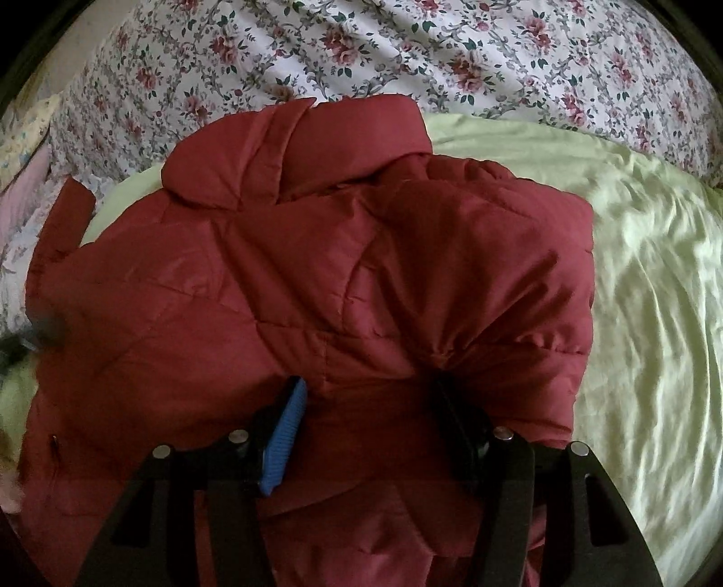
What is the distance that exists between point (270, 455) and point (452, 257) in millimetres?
91

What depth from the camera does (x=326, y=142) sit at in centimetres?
17.9

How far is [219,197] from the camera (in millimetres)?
199

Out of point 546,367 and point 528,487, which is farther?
point 546,367

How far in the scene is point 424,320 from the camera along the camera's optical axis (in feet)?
0.329

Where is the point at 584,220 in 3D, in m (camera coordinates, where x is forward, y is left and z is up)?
(0.108, -0.115, 0.047)

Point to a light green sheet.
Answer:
(632, 316)

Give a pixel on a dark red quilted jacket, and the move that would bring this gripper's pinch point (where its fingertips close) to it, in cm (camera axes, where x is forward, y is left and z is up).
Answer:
(271, 293), offset (-0.9, 4.4, 4.4)

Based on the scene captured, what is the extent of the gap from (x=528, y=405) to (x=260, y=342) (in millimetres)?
111

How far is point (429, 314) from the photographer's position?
100 mm

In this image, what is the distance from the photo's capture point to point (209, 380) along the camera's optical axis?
0.338ft

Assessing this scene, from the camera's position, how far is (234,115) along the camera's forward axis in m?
0.205

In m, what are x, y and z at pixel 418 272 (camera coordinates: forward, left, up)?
(0.105, -0.020, 0.014)

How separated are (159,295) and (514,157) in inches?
11.90

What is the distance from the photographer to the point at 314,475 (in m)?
0.085

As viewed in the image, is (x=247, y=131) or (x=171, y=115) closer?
(x=247, y=131)

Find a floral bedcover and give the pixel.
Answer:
(406, 53)

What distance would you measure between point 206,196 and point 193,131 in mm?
222

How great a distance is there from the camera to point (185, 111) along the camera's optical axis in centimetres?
25.8

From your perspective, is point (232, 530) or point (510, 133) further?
point (510, 133)
